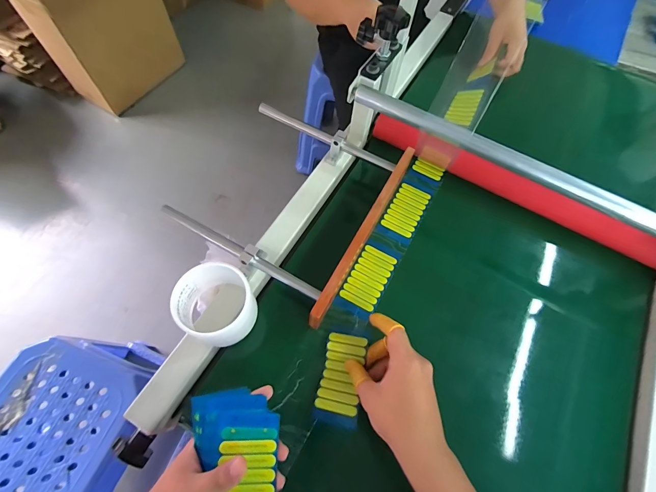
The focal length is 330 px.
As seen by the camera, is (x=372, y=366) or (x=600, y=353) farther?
(x=600, y=353)

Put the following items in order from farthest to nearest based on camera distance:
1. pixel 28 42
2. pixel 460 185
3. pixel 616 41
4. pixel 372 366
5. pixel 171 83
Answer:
1. pixel 171 83
2. pixel 28 42
3. pixel 616 41
4. pixel 460 185
5. pixel 372 366

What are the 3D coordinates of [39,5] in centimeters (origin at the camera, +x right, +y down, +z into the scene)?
(-107.1, -89.4, 122.5)

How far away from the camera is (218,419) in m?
0.324

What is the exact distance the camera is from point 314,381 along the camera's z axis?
1.357 ft

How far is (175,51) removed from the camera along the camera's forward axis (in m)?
1.708

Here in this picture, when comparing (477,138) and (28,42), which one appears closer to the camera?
(477,138)

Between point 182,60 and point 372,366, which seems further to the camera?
point 182,60

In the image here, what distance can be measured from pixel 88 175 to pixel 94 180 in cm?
4.6

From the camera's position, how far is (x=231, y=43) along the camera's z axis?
180.3 cm

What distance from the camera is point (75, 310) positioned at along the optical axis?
1.182m

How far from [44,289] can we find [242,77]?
1331mm

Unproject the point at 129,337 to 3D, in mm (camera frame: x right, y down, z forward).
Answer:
(-717, 332, 1192)

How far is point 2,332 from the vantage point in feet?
3.692

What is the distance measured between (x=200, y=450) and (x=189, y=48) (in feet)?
6.695

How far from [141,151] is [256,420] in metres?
1.644

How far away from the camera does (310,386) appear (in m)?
0.410

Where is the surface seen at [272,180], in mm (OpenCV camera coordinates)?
(-259, -306, 1531)

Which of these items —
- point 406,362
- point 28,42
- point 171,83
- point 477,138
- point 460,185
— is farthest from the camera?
point 171,83

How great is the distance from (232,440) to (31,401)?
0.611 metres

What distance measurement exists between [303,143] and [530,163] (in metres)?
1.116

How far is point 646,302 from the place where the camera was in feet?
1.644

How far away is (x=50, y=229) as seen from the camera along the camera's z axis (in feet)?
4.325
